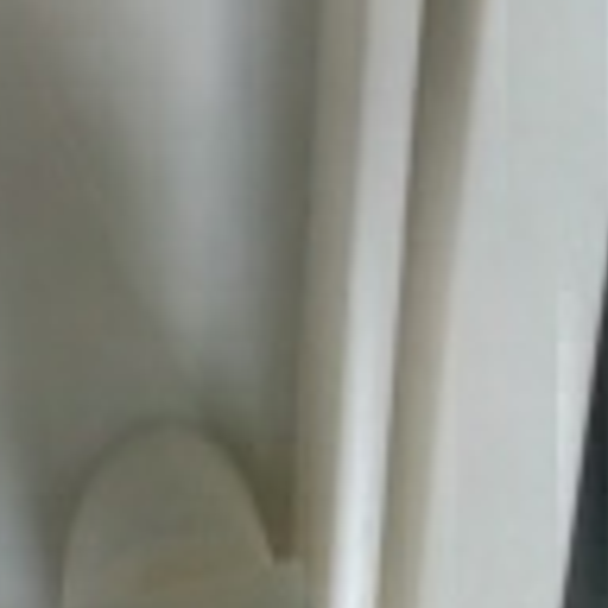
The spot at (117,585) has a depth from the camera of 0.129 metres.
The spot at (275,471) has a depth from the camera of 0.156 metres.
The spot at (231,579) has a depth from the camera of 0.120 metres.
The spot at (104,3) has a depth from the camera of 0.141 metres.
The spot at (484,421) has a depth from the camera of 0.133 metres.
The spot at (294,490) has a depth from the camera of 0.156 metres.
